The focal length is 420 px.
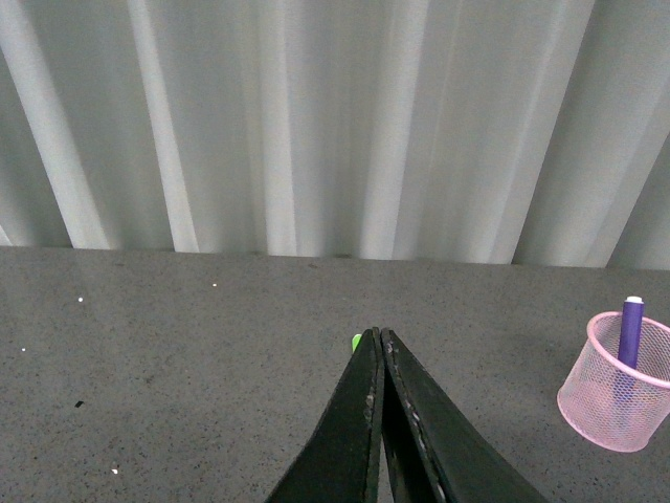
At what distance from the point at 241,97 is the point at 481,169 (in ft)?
1.134

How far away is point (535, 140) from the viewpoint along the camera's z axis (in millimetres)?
546

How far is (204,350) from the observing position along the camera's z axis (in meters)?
0.467

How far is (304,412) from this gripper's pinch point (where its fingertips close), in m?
0.330

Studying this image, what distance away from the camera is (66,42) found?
1.641ft

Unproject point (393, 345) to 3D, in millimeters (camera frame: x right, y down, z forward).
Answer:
(13, 19, 91)

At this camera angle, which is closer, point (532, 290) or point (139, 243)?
point (532, 290)

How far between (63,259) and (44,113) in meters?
0.210

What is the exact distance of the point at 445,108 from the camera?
549 mm

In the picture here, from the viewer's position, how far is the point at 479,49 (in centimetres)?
51.2

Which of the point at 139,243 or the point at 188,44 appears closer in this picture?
the point at 188,44

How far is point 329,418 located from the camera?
69 millimetres

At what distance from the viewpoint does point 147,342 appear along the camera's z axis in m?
0.475

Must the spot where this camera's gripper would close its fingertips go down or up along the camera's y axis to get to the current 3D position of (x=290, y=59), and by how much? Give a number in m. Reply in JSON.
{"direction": "up", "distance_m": 0.254}

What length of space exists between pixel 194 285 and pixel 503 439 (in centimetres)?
41.9

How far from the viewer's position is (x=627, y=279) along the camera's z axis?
640mm

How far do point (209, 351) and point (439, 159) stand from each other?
39.7cm

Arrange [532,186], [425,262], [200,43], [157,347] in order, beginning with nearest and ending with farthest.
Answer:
[157,347], [200,43], [532,186], [425,262]

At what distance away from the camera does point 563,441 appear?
0.387 meters

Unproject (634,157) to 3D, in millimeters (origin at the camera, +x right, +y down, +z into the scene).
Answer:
(401, -133, 552)

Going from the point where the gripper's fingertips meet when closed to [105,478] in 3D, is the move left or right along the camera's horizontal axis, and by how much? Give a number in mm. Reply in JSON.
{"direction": "left", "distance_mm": 196}

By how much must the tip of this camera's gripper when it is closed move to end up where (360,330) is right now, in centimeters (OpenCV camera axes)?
(2.3, 6.8, 40.8)

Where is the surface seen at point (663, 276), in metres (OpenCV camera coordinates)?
(0.520, 0.029, 0.655)

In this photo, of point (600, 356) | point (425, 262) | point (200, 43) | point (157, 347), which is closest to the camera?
point (600, 356)

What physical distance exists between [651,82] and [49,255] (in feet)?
2.775

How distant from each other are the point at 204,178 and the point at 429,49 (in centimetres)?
34.0
